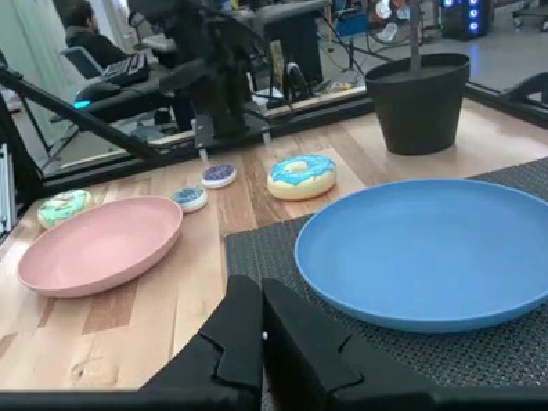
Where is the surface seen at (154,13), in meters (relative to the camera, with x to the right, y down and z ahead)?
(-0.143, -0.228, 0.528)

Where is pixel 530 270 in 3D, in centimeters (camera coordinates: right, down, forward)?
(17.8, 4.6, 33.7)

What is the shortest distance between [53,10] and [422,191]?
11.624 feet

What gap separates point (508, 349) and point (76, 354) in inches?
12.44

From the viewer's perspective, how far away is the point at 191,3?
53.1 cm

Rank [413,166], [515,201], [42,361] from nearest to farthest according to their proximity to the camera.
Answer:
[42,361], [515,201], [413,166]

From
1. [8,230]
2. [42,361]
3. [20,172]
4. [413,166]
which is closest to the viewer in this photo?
[42,361]

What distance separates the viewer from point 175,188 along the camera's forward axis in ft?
2.125

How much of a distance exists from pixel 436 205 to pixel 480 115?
0.288 meters

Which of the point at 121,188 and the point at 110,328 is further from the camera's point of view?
the point at 121,188

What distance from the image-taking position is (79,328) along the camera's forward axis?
384 mm

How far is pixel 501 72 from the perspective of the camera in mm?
3309

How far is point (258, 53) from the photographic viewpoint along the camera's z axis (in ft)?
2.130

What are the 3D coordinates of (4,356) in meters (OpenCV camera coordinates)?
(-0.238, 0.134, 0.368)

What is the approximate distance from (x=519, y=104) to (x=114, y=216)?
0.540m

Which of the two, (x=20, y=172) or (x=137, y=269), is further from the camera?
(x=20, y=172)

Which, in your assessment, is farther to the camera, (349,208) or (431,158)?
(431,158)

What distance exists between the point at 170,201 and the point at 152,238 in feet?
0.178

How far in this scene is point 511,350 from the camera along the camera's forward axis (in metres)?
0.294

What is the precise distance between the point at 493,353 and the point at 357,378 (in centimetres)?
27.2

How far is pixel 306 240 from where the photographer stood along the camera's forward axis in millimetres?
393

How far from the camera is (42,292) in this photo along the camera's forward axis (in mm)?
412

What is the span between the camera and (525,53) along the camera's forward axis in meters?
3.574
